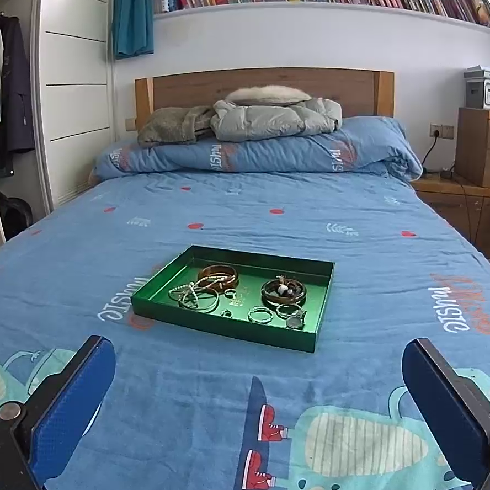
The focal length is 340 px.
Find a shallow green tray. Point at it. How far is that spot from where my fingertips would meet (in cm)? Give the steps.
Where the fingertips would meet: pixel (262, 333), depth ≈ 12.9 cm
Shallow green tray: pixel (163, 274), depth ≈ 60.8 cm
Forward = object depth − fingertip depth = 60.8 − 12.9 = 47.9 cm
Right of the fingertips ≈ -17.8 cm
Down from the fingertips ≈ 2.8 cm
Distance = √(forward² + right² + down²) = √(47.9² + (-17.8)² + 2.8²) = 51.2 cm
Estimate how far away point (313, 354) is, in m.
0.44
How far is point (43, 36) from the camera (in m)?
1.24
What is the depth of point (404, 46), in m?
1.67
